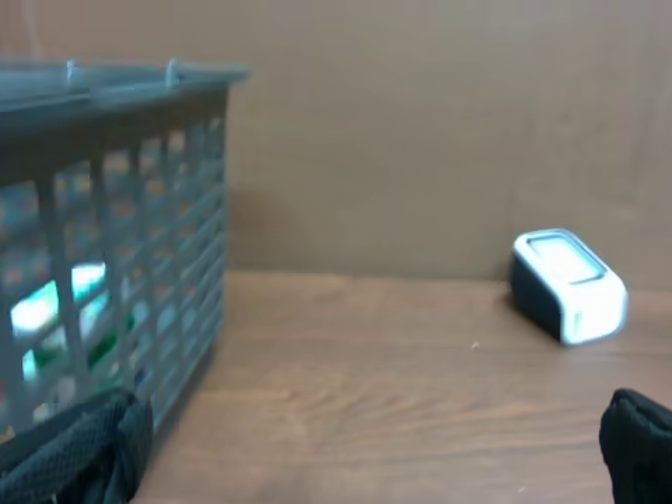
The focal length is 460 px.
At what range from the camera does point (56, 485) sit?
72 millimetres

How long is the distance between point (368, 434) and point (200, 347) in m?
0.170

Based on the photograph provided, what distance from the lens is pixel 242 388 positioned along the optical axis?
44.0 cm

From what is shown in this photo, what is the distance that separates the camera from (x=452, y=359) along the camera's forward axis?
0.473m

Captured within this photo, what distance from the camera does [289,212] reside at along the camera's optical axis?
2.123ft

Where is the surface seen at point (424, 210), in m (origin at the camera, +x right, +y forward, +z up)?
(0.123, 0.621, 0.057)

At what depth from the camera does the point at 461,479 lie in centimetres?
33.7

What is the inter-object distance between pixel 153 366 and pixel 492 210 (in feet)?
1.522

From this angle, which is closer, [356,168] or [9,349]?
[9,349]

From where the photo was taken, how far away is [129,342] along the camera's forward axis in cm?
29.0

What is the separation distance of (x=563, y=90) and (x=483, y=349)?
32.9cm

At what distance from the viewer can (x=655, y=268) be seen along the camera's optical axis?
2.013ft

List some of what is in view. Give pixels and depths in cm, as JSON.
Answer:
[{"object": "basket", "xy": [65, 240], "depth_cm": 21.8}, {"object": "scanner", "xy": [569, 286], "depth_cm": 48.4}]

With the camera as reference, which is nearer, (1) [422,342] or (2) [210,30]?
(1) [422,342]

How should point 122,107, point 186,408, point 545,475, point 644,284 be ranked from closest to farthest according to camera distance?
point 122,107 < point 545,475 < point 186,408 < point 644,284

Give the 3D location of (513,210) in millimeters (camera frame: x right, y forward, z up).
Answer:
(241, 605, 56)

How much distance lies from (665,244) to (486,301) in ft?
0.880

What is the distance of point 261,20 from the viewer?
55.3 centimetres
